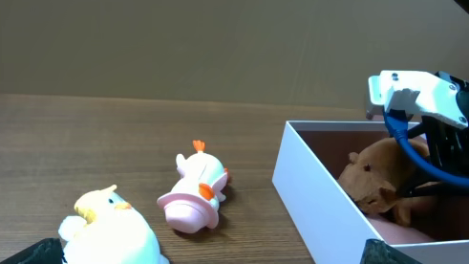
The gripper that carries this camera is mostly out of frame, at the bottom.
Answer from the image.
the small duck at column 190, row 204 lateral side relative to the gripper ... left
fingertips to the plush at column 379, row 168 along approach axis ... 8.9 inches
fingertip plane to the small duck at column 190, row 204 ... 6.9 inches
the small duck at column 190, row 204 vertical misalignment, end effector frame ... 4.4 inches down
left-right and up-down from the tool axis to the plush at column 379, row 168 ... 7.2 inches right, 4.0 inches down
